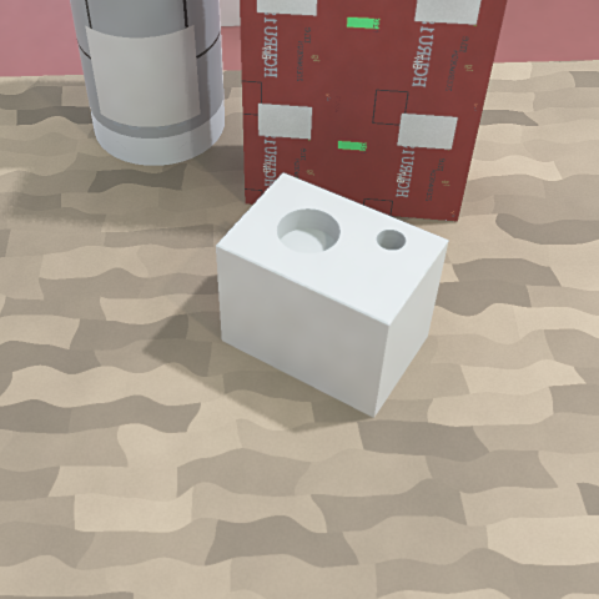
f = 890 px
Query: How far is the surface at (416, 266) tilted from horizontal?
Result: 0°.
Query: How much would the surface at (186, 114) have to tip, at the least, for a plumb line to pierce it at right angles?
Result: 90°.
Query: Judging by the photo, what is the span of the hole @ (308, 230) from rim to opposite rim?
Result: 0.021 metres.
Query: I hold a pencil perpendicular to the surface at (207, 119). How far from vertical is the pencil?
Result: 89°.
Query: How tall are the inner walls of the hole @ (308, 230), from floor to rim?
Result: 0.009 metres.
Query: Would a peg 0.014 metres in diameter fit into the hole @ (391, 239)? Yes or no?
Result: No.
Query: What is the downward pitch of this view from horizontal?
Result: 49°.
